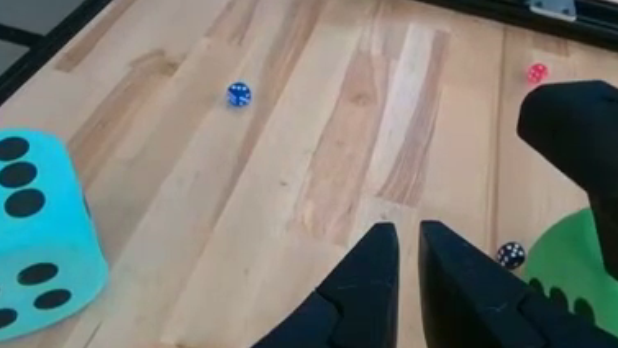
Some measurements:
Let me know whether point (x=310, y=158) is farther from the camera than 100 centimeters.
No
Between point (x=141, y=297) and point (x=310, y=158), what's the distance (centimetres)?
About 15.3 centimeters
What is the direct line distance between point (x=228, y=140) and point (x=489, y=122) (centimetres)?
About 22.0 centimeters
